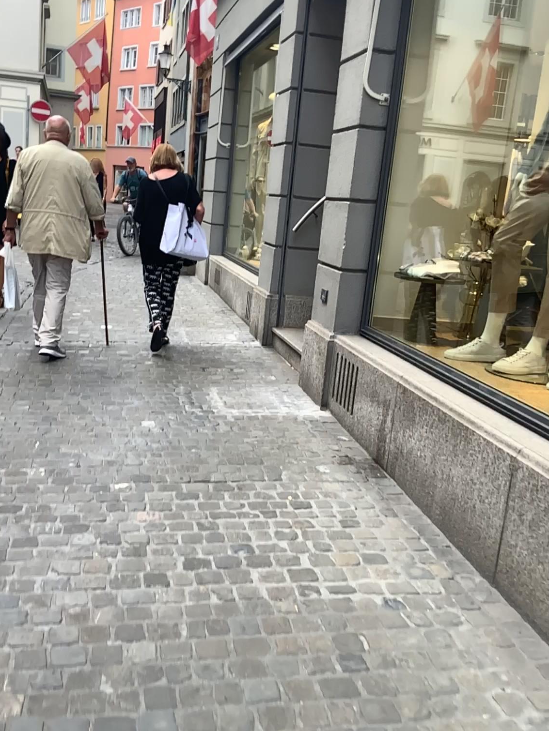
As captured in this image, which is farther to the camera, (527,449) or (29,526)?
(29,526)

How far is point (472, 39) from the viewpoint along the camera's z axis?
179 inches

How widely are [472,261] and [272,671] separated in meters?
3.24

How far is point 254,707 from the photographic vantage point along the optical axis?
2022 mm

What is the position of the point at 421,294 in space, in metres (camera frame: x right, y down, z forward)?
(0.92, -0.45, 4.87)

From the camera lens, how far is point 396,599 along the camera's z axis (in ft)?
8.56

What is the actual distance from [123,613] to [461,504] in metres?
1.40

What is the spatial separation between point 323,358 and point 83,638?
9.36 feet

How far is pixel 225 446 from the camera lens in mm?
3996

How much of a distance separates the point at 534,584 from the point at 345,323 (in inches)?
98.4

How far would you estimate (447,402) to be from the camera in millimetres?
3294

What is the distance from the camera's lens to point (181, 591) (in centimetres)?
255

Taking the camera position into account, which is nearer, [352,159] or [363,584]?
[363,584]

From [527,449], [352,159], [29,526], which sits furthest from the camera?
[352,159]

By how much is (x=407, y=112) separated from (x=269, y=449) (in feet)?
7.00

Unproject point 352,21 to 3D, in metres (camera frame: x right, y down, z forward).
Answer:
(0.45, -1.97, 4.47)

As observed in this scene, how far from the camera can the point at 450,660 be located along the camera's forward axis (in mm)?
2295

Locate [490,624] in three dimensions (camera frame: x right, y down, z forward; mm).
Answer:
(706, 846, 2514)

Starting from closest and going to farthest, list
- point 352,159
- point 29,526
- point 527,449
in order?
1. point 527,449
2. point 29,526
3. point 352,159

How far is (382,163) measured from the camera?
4495mm

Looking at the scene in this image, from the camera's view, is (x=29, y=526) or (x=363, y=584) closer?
(x=363, y=584)

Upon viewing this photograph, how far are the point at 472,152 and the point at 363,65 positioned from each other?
0.87m

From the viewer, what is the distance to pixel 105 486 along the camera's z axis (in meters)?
3.36
